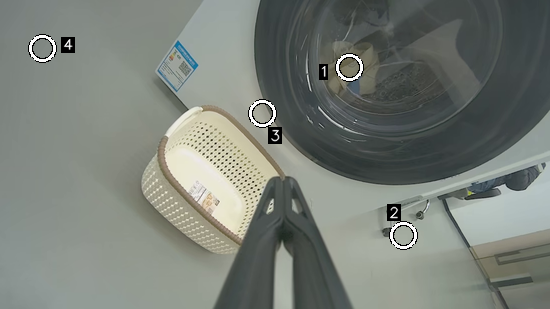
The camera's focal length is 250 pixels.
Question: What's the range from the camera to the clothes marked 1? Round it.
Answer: 51 cm

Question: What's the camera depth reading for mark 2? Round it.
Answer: 146 cm

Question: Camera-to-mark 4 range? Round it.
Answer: 44 cm

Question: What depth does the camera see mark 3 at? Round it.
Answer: 53 cm

